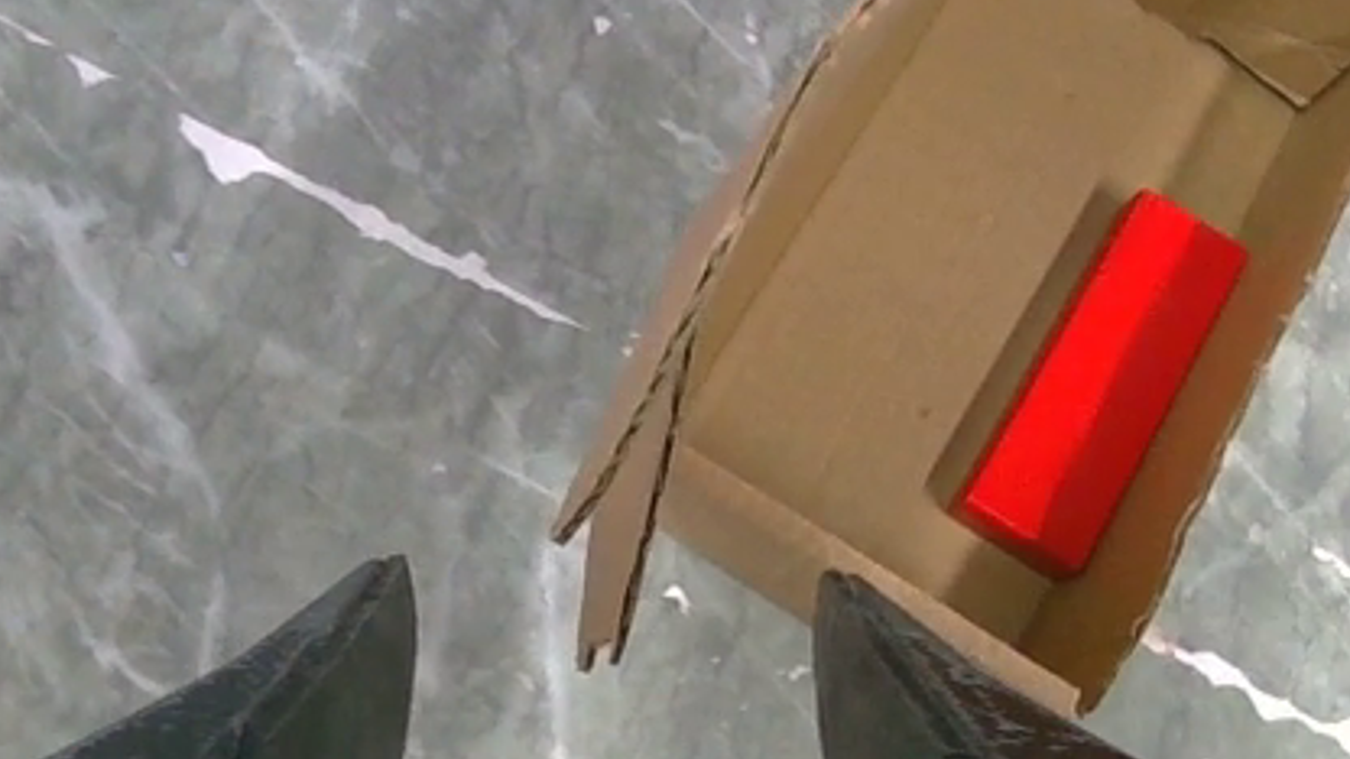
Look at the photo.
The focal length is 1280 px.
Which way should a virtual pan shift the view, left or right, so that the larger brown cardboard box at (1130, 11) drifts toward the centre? right
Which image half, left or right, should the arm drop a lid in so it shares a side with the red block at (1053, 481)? right
